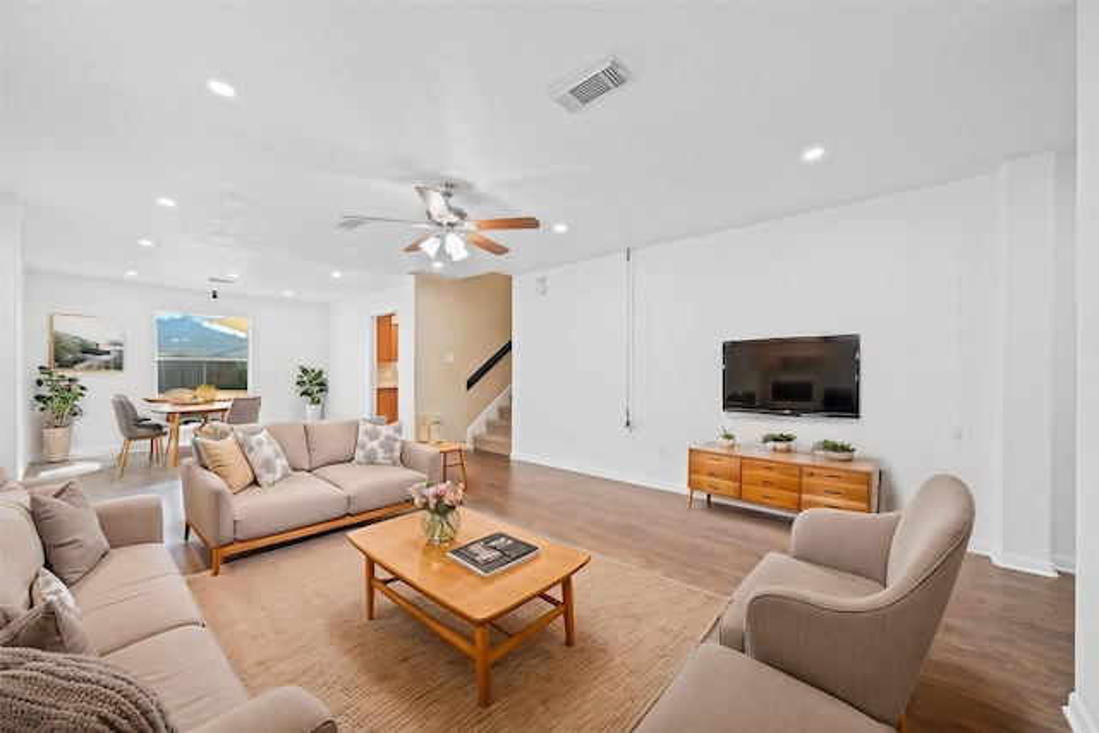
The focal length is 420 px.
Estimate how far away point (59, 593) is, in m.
1.44
